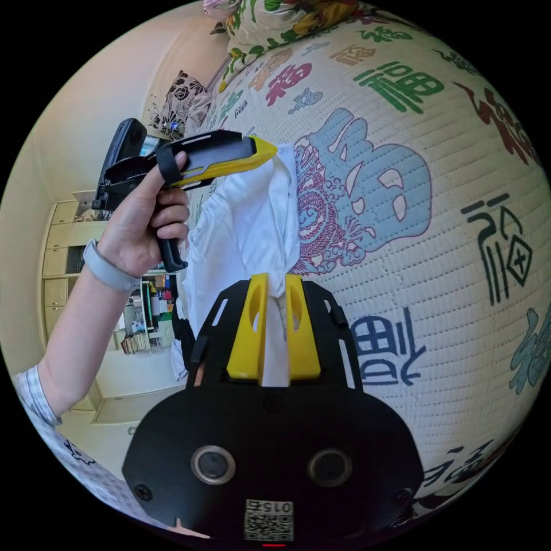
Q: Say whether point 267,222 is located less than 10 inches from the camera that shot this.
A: Yes.
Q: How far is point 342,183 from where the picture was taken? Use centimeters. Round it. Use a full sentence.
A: Point 342,183 is at a depth of 12 centimeters.
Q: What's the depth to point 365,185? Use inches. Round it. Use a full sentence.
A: Point 365,185 is at a depth of 4 inches.
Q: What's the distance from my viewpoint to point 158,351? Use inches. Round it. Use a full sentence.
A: Point 158,351 has a depth from the camera of 90 inches.
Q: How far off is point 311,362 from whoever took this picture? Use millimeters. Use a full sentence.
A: Point 311,362 is at a depth of 63 millimeters.
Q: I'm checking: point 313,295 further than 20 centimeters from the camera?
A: No.
